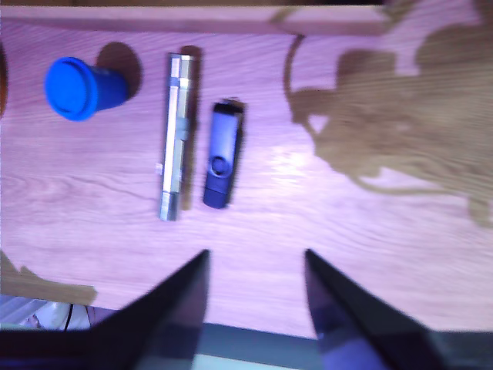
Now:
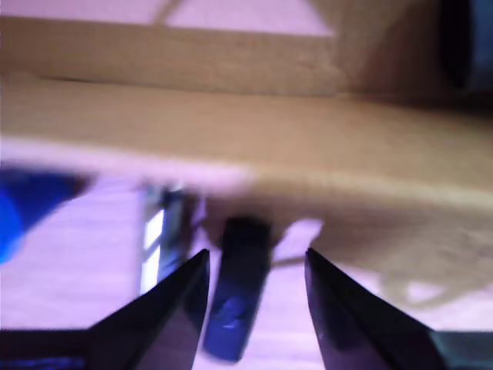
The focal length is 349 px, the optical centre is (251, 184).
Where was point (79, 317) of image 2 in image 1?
[125, 189]
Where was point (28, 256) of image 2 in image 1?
[97, 143]
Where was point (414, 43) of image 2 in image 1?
out of view
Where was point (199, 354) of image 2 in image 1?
[200, 213]
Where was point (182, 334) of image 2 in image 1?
on the gripper
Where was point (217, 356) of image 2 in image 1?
[210, 205]
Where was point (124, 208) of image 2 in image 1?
[157, 105]
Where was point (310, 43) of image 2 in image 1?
out of view
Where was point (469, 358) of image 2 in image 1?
on the gripper
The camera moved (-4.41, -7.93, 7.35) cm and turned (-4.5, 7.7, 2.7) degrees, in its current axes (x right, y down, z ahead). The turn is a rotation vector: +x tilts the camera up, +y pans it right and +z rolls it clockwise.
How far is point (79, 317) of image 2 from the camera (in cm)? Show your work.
Match in image 1: (125, 189)
Lens distortion: small
With the camera's turn undone = (125, 189) rotated by (4.5, -7.7, -2.7) degrees = (68, 168)
Parallax in y = 168 - 317 = -149 px
Pixels from centre = 168 - 184 = -16 px
Depth = (focal length · move down - pixels from centre · move ahead) / parallax = (349 · (-7.93) - (-16) · 7.35) / (-149) = (-2767.57 - (-117.6)) / (-149) = -2649.97 / (-149) = 17.8 cm
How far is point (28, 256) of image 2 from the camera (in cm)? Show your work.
Match in image 1: (97, 143)
Lens distortion: small
With the camera's turn undone = (97, 143) rotated by (4.5, -7.7, -2.7) degrees = (32, 120)
Parallax in y = 120 - 256 = -136 px
Pixels from centre = 120 - 184 = -64 px
Depth = (focal length · move down - pixels from centre · move ahead) / parallax = (349 · (-7.93) - (-64) · 7.35) / (-136) = (-2767.57 - (-470.4)) / (-136) = -2297.17 / (-136) = 16.9 cm
